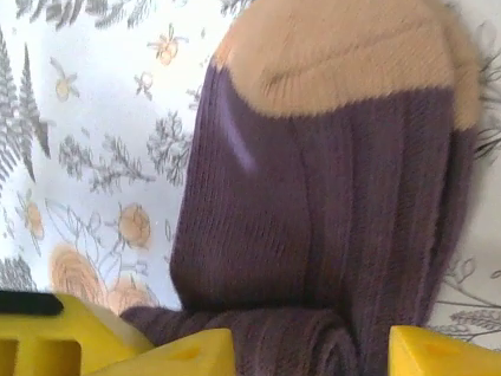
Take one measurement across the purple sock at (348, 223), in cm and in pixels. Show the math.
Real size ≈ 8.0 cm
Edge pixels: (188, 168), (449, 258)
Size in pixels = √((449 − 188)² + (258 − 168)²) = 276 px
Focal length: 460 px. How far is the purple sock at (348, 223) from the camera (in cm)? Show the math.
Depth = focal length × real size ÷ size in pixels = 460 × 8.0 ÷ 276 = 13.3 cm
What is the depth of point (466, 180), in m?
0.11
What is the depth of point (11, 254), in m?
0.24
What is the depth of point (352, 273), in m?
0.12
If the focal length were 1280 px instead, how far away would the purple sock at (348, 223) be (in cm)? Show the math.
Depth = focal length × real size ÷ size in pixels = 1280 × 8.0 ÷ 276 = 37.1 cm
